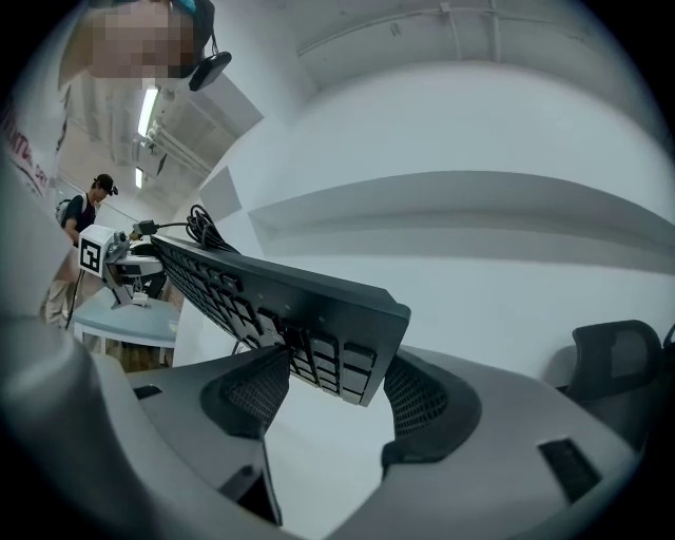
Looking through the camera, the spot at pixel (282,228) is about 74.1 centimetres away.
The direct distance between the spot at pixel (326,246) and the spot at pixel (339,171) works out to 26.2 centimetres.
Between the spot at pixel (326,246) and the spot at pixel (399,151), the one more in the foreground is the spot at pixel (399,151).
